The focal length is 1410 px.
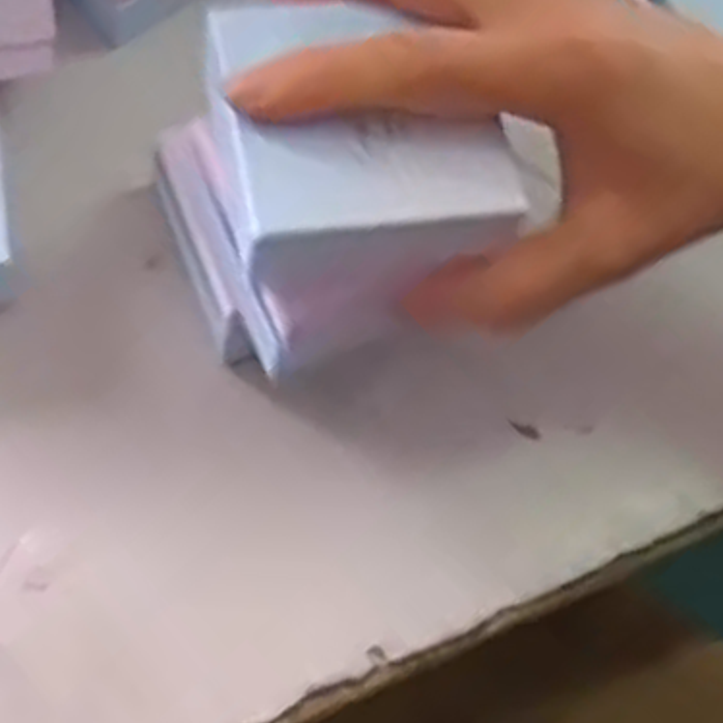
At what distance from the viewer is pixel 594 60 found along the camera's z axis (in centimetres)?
36.6

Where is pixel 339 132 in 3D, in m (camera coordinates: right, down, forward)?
(-0.006, -0.061, 0.373)

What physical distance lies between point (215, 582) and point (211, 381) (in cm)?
6.6

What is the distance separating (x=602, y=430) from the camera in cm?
47.3

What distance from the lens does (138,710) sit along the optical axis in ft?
1.375

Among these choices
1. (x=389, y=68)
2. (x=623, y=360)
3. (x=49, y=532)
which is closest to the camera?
(x=389, y=68)

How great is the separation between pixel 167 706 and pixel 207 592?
0.117 feet

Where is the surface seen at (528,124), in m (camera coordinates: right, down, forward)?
(0.045, -0.065, 0.386)

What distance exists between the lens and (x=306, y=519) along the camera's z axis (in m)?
0.446

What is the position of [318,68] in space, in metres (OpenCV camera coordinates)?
(-0.011, -0.076, 0.362)

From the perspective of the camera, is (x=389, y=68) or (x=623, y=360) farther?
(x=623, y=360)

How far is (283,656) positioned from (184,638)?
0.099 ft

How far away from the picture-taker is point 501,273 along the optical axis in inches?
15.58

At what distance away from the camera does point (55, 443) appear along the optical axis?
44.9cm

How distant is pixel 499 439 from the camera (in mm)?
467

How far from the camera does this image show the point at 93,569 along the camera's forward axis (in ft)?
1.415

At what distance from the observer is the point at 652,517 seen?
0.468 metres

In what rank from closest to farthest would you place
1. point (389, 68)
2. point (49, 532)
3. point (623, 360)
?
point (389, 68), point (49, 532), point (623, 360)

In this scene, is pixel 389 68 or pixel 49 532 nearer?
pixel 389 68

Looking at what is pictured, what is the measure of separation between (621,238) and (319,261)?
83mm

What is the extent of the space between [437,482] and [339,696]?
0.074m

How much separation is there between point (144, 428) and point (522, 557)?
12.7cm
